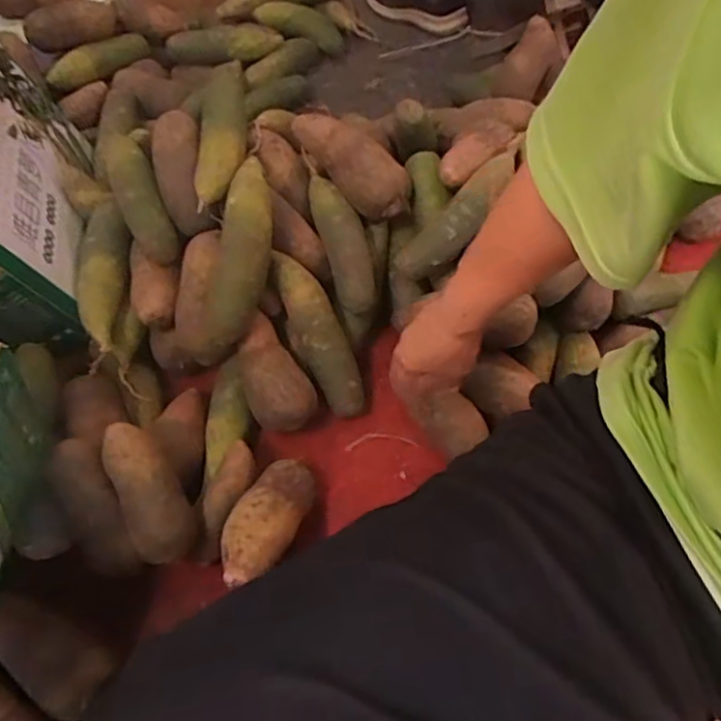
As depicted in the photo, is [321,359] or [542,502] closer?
[542,502]

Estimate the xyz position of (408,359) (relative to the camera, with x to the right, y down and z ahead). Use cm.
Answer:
(4.6, -0.1, 58.2)

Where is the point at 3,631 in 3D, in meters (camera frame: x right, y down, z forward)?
(-0.339, 0.257, 0.573)

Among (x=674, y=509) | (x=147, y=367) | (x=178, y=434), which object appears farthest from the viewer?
(x=147, y=367)

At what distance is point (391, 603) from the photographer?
27.8 cm

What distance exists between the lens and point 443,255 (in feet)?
2.278

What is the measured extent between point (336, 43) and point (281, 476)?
0.975 m

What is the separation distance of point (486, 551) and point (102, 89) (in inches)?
40.49

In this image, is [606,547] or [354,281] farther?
[354,281]

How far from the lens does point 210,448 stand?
69.3cm

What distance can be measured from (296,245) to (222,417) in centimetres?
22.9

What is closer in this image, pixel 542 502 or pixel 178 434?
pixel 542 502

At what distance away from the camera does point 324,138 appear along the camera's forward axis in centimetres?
75.5

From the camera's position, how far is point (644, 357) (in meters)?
0.375

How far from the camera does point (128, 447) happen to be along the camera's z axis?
599mm

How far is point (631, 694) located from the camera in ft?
1.000

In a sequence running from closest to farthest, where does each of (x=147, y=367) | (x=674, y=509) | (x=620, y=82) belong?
(x=620, y=82) < (x=674, y=509) < (x=147, y=367)

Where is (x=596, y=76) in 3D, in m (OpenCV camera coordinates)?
(0.109, -0.131, 0.279)

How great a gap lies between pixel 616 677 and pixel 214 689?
0.647 ft

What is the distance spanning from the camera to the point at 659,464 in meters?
0.313

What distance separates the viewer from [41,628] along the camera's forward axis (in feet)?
1.912

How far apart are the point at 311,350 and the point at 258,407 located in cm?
9.5

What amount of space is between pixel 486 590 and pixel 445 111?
2.550 feet
